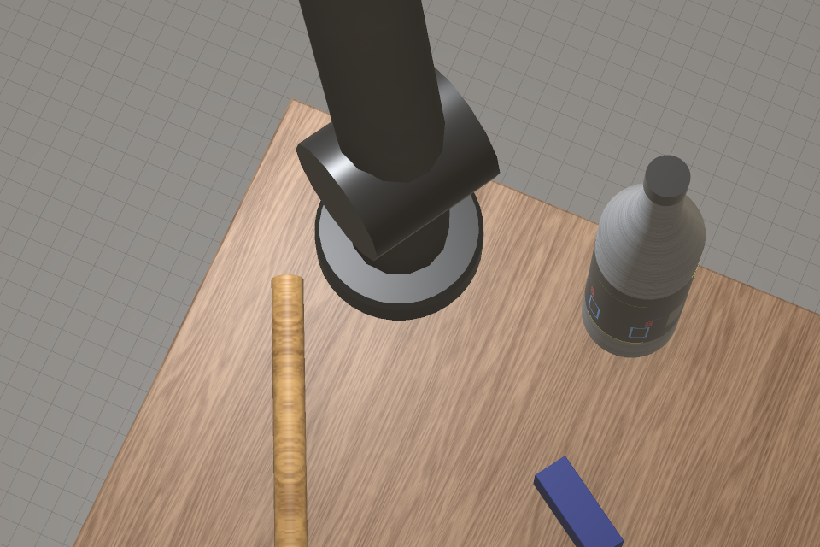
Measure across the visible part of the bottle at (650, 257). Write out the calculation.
True size ≈ 7.3 cm
Edge pixels: (596, 239), (694, 272)
Size in the image = √((694 - 596)² + (272 - 239)²) = 103 px
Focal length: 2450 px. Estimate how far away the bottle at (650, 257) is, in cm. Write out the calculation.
Distance from the camera = focal length × true size / size in the image = 2450 × 7.3 / 103 = 173.6 cm
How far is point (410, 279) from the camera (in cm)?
188.0
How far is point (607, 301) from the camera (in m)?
1.794
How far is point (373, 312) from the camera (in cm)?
189.3
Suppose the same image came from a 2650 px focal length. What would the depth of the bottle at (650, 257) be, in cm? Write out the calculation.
Distance from the camera = focal length × true size / size in the image = 2650 × 7.3 / 103 = 187.8 cm
